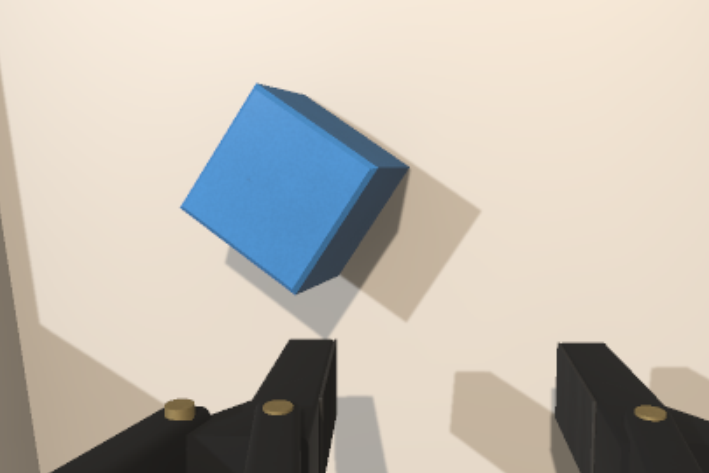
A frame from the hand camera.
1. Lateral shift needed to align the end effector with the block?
left 3.3 cm
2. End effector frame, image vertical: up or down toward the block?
up
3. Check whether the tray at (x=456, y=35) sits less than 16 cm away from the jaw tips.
yes
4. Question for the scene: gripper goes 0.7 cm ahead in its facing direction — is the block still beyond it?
yes
